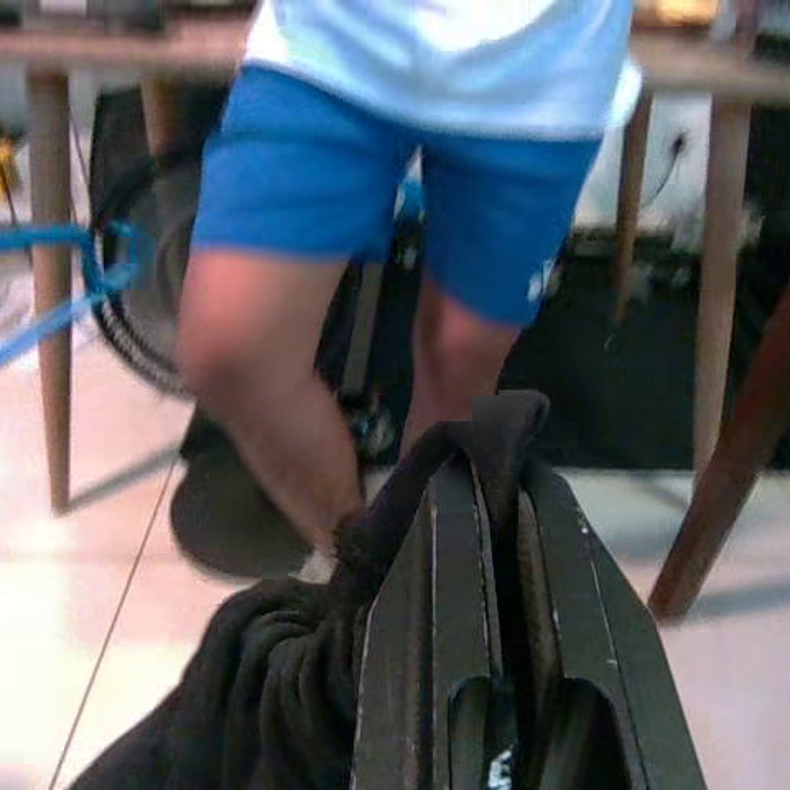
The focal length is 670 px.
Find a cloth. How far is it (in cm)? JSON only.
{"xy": [305, 168], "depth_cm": 54.6}
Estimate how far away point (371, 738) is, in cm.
6.7
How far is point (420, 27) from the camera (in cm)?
50.3
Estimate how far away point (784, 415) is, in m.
0.696
